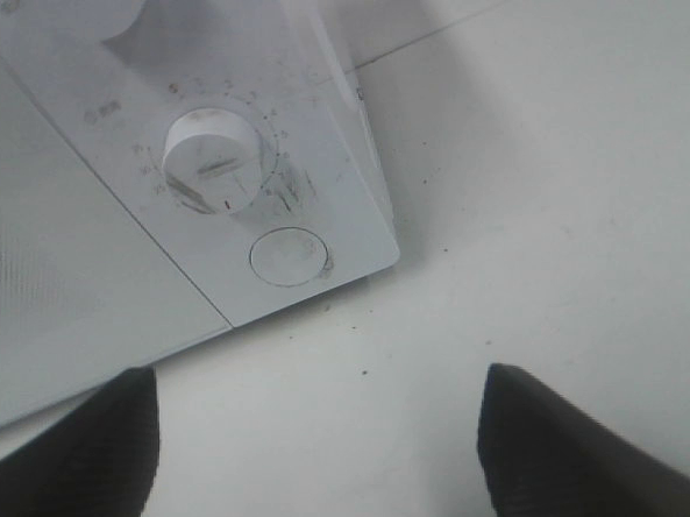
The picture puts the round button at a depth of 26.6 centimetres.
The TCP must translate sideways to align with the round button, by 1.2 centimetres to the left.
